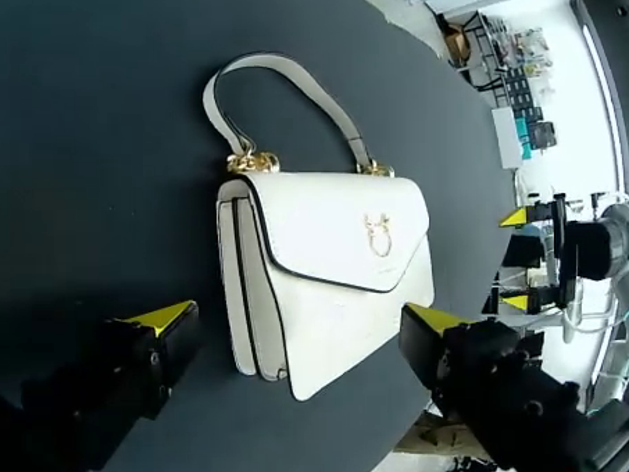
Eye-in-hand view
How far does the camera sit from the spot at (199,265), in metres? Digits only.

0.175

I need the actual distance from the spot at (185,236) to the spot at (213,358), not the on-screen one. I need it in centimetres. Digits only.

8.4

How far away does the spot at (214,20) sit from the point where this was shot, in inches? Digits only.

6.8

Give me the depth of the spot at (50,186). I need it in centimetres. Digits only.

10.7

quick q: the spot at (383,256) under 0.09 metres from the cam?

No

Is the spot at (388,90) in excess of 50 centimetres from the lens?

No

